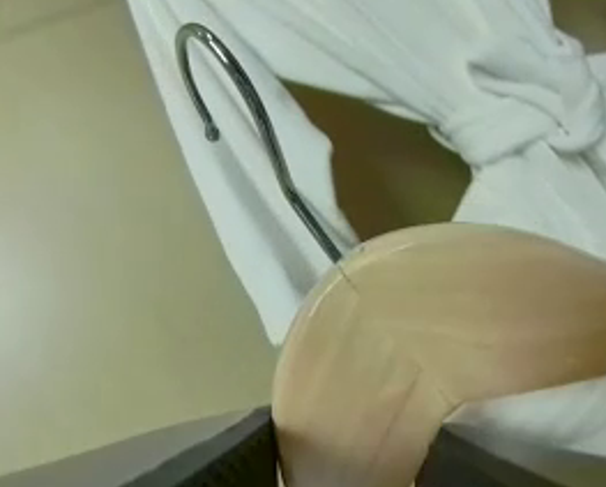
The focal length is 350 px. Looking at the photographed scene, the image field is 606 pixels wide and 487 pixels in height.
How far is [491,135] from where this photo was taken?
0.262 meters

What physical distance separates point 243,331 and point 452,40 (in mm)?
369

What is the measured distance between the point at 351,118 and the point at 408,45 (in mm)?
201

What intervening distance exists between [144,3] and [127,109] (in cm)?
15.4

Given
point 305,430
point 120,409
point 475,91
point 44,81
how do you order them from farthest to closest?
1. point 44,81
2. point 120,409
3. point 475,91
4. point 305,430

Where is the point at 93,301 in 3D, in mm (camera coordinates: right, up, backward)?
(-234, -64, -363)

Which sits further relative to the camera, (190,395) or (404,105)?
(190,395)

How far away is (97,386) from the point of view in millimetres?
337

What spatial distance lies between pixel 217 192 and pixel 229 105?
85 millimetres

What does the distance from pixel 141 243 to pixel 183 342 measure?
4.90 inches

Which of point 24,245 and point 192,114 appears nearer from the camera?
point 192,114

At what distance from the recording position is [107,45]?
46.6 centimetres

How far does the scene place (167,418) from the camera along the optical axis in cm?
34.7

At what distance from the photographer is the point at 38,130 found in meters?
0.399

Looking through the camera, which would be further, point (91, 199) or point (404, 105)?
point (91, 199)

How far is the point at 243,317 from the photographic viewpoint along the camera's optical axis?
404mm

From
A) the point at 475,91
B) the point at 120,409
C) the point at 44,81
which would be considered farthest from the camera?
the point at 44,81

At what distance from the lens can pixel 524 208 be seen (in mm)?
253

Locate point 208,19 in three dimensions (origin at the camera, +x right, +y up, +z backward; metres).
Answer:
(-0.107, 0.241, -0.337)

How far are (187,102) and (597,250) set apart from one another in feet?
1.237

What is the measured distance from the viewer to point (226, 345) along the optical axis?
1.276ft

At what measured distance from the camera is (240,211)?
0.866 ft

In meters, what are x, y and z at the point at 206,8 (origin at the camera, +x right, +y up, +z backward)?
(-0.113, 0.260, -0.343)
